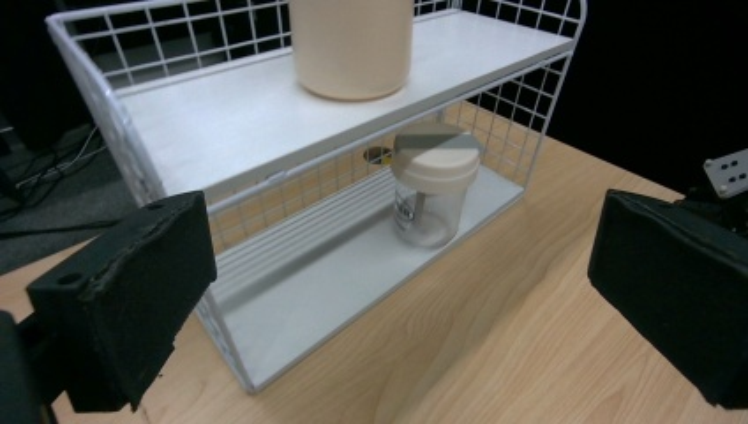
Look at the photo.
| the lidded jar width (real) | 6.6 cm |
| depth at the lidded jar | 33.9 cm |
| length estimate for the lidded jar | 12.5 cm |
